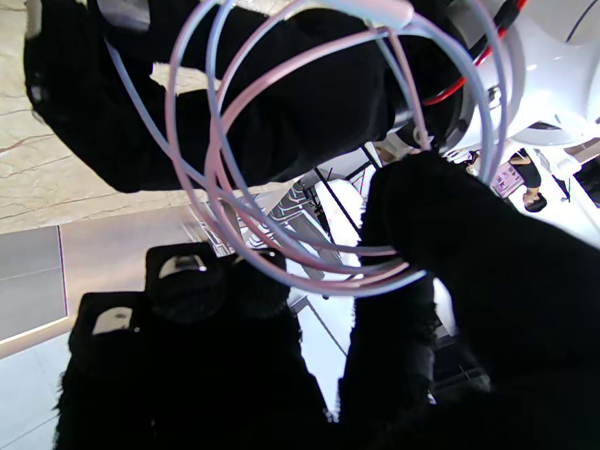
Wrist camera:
Q1. how much further back is the spot at [490, 84] compared to the spot at [137, 16]
Measure in centimetres.
A1. Looks like 7.1 centimetres.

Q2. Need depth of the spot at [341, 104] from the camera. Measure in centimetres.
A2. Approximately 15.3 centimetres.

Q3. What's the as-the-crow-flies distance from the spot at [39, 323] to the spot at [448, 1], in centimetres?
A3. Roughly 51.7 centimetres in a straight line.

Q4. I want to know how far the spot at [448, 1] is from the camera. Measure in centimetres.
A4. About 17.2 centimetres from the camera.

Q5. Tell me the distance between the camera and the spot at [142, 175]. Measure in centimetres.
A5. 13.3 centimetres.

Q6. Quick one: the spot at [433, 189] or the spot at [39, 323], which is farther out from the camera?
A6. the spot at [39, 323]

